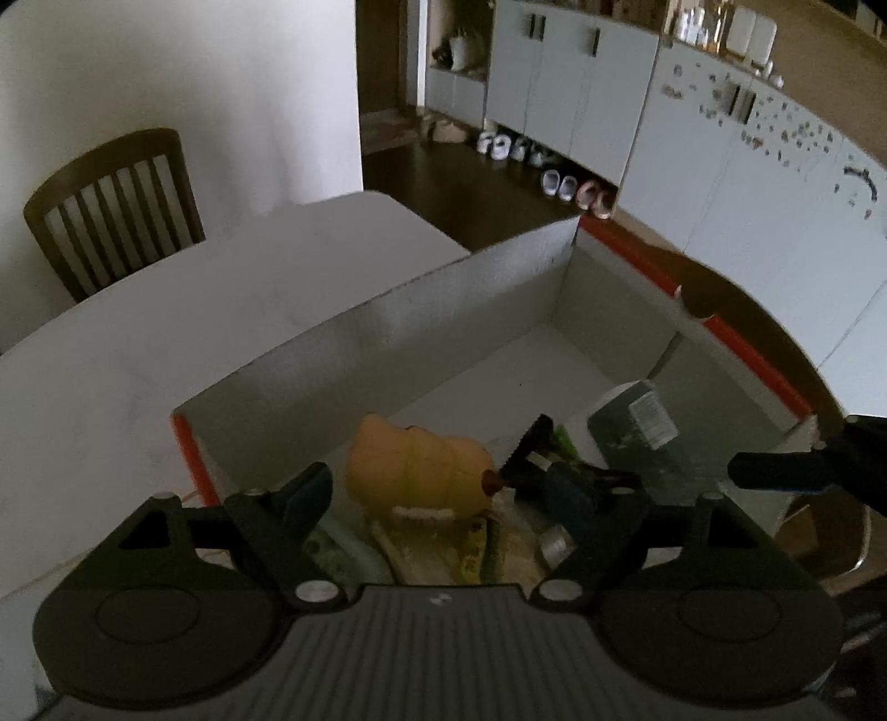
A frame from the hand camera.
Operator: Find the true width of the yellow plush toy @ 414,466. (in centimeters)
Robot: approx. 3.8cm
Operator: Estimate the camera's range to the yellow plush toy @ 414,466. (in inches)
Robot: approx. 7.4in
